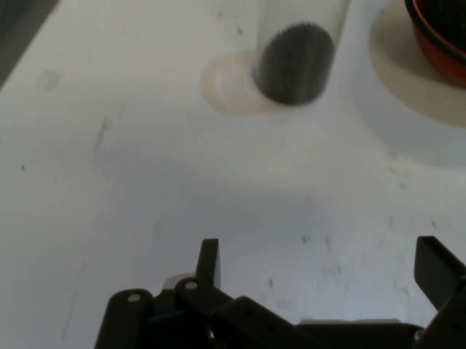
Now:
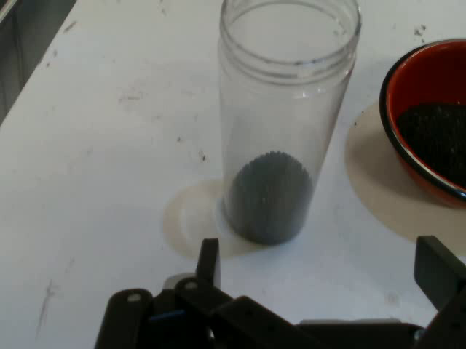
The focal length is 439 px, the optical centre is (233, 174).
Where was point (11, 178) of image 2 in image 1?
[71, 37]
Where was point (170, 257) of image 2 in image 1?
[205, 109]
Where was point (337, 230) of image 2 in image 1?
[353, 99]
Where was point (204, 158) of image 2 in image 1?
[240, 32]
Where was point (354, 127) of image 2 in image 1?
[382, 15]
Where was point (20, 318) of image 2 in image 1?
[80, 143]
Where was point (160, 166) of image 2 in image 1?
[201, 36]
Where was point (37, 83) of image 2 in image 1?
out of view
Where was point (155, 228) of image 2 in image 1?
[194, 86]
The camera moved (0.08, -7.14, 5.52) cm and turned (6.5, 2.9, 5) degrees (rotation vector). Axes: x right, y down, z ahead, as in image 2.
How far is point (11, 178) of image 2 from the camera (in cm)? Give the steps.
Same point in image 1: (71, 37)
Lens distortion: small
With the camera's turn undone = (71, 37) rotated by (-6.5, -2.9, -5) degrees = (41, 103)
Shift in y = 103 − 178 = -75 px
Pixels from centre = 103 − 174 = -71 px
Depth = (focal length × move down − pixels from centre × move ahead) ÷ shift = (439 × (-7.14) − (-71) × 5.52) ÷ (-75) = (-3134.46 − (-391.92)) ÷ (-75) = -2742.54 ÷ (-75) = 36.6 cm
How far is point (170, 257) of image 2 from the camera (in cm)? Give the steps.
Same point in image 1: (205, 109)
Lens distortion: small
With the camera's turn undone = (205, 109) rotated by (-6.5, -2.9, -5) degrees = (180, 163)
Shift in y = 163 − 257 = -94 px
Pixels from centre = 163 − 174 = -11 px
Depth = (focal length × move down − pixels from centre × move ahead) ÷ shift = (439 × (-7.14) − (-11) × 5.52) ÷ (-94) = (-3134.46 − (-60.72)) ÷ (-94) = -3073.74 ÷ (-94) = 32.7 cm
